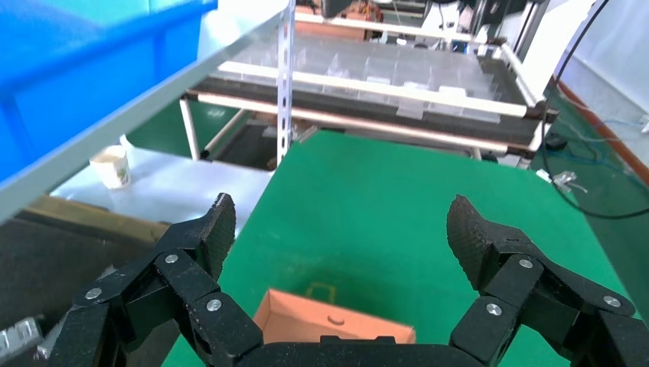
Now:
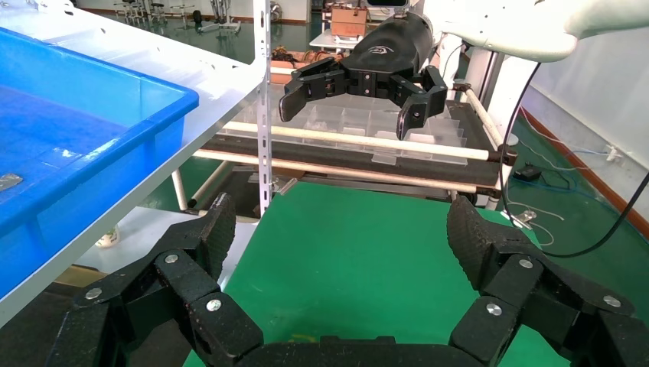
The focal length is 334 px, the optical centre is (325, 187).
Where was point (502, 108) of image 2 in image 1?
[538, 66]
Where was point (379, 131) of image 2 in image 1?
[406, 82]
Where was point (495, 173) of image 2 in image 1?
[530, 131]
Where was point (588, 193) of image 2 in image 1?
[615, 165]
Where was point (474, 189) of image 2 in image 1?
[505, 148]
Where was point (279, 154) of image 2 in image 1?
[298, 103]
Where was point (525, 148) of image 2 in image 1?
hidden
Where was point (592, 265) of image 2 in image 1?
[613, 240]
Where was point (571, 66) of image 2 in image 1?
[613, 30]
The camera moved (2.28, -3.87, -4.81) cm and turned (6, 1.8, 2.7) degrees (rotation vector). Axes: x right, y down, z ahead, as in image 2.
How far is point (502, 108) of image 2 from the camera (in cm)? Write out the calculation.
Same point in image 1: (538, 66)
Lens distortion: small
Corrected for the turn = (538, 66) rotated by (-6, -1.8, -2.7) degrees = (512, 97)
Parallax in y = 97 - 108 = -11 px
Pixels from centre = 97 - 187 = -90 px
Depth = (focal length · move down - pixels from centre · move ahead) / parallax = (334 · (-3.87) - (-90) · (-4.81)) / (-11) = (-1292.58 - 432.9) / (-11) = -1725.48 / (-11) = 156.9 cm
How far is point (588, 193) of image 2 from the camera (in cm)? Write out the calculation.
Same point in image 1: (615, 165)
Lens distortion: small
Corrected for the turn = (615, 165) rotated by (-6, -1.8, -2.7) degrees = (596, 187)
Parallax in x = 596 - 588 = 8 px, too small to triangulate
Depth by eye ≈ 241.8 cm
